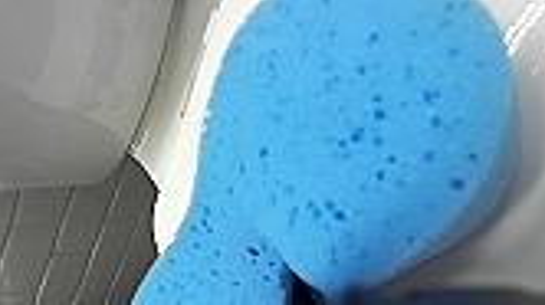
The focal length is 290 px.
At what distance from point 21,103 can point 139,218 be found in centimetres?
44.8

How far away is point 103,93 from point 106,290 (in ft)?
1.99

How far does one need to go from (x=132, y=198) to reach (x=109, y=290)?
0.27 meters

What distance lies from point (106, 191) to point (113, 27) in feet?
1.29

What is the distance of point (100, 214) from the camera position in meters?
0.58

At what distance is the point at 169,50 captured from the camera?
332 mm

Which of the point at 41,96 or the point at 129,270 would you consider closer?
the point at 41,96

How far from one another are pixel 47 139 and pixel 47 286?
1.537ft

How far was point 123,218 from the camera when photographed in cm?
62.7

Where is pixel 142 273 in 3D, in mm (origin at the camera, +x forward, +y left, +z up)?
(754, 347, -325)

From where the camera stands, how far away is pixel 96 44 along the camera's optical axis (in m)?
0.28

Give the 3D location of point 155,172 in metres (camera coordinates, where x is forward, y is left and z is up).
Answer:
(0.339, 0.139, -0.024)

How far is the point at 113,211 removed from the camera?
60.2 centimetres

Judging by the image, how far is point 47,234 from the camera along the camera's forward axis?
526 mm

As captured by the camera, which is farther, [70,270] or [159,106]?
[70,270]

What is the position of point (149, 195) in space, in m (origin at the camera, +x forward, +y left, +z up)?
(0.649, 0.282, -0.098)

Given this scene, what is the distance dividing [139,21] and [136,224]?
510 mm

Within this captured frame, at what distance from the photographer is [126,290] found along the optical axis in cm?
74.1

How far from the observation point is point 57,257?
1.848 feet

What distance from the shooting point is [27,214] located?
48.6cm

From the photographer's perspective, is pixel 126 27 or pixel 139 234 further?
pixel 139 234
